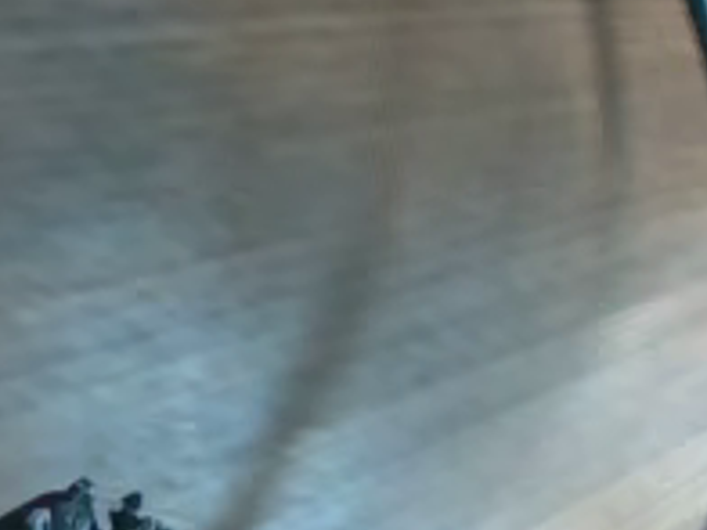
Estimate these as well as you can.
Could you estimate how much farther the point at column 542, row 268 is from the camera than the point at column 138, row 106 (meters)? 0.07
Determine whether the point at column 474, row 182 is positioned farther from the camera than the point at column 189, row 250. True or false? True.
Order the point at column 268, row 153 and the point at column 571, row 286 by distance to the camera: which is closest? point at column 268, row 153
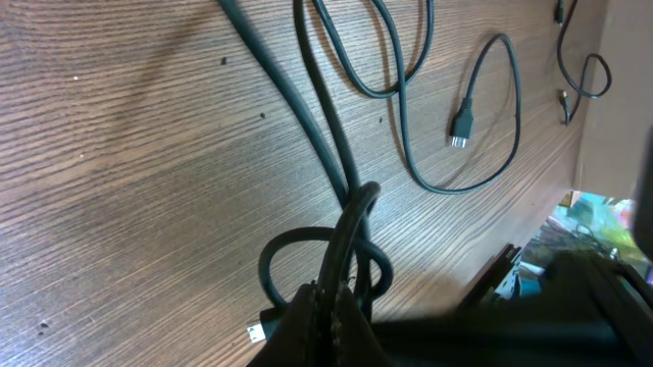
Could you estimate how much farther the point at column 334, row 39 is from the camera than the point at column 567, row 296 (meters)? 0.11
Determine whether the point at column 17, row 43 is positioned farther from the camera than the point at column 495, row 123. True or false? False.
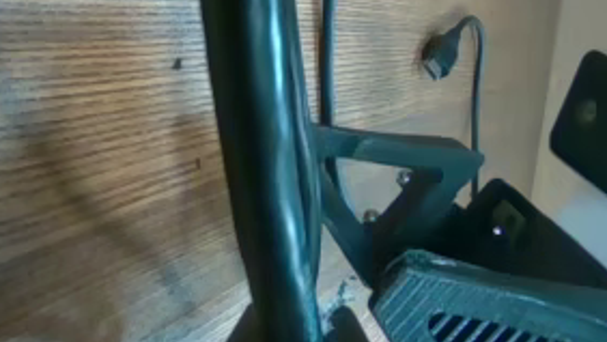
Could you estimate how much farther the point at column 474, row 112 is from the camera than the point at column 18, row 306 (meters)? 0.39
Determine whether the point at column 493, row 218 is positioned farther from the camera than the point at column 113, row 95. True or false? True.
